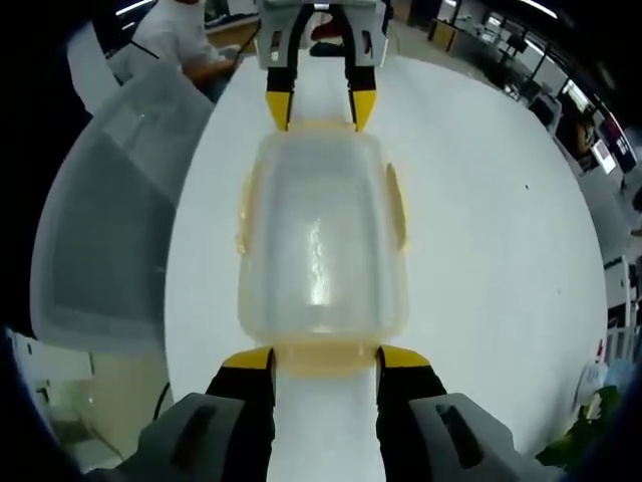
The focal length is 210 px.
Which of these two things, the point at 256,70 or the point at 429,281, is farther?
the point at 256,70

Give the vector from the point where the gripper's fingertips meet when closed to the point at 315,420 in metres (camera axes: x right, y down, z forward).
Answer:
(-0.020, 0.114, 0.033)

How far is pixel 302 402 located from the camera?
0.17 metres

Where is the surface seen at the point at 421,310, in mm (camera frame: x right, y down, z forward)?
(100, 64, 197)

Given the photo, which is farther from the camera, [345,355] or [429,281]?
[429,281]

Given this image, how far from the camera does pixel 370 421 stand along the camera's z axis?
0.524ft

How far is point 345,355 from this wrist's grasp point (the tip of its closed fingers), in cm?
1.4

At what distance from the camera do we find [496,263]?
8.43 inches

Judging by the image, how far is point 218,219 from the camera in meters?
0.22

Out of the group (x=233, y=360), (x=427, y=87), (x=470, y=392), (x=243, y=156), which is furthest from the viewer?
(x=427, y=87)

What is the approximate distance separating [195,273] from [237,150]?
0.575 feet

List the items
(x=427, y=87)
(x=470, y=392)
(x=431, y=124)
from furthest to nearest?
1. (x=427, y=87)
2. (x=431, y=124)
3. (x=470, y=392)

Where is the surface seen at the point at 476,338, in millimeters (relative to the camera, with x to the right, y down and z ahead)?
(178, 105, 185)

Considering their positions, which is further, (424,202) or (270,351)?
(424,202)

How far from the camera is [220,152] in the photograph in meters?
0.26

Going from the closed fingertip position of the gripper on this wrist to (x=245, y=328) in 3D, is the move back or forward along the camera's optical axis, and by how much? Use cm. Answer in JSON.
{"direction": "forward", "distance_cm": 5.7}

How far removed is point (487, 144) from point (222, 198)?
18.60 inches

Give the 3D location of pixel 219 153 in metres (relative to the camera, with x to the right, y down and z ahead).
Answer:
(-0.151, -0.137, 0.256)

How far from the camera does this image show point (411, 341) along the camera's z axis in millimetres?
187

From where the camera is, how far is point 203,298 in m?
0.20

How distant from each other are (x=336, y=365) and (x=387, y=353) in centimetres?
3.8

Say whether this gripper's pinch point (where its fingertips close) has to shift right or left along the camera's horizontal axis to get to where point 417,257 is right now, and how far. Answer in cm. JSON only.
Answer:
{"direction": "right", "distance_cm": 9.0}

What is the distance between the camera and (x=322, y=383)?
0.571 feet

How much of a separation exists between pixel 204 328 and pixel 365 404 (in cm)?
18.1

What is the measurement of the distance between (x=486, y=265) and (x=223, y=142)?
1.321 feet

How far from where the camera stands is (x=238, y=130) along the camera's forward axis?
10.70 inches
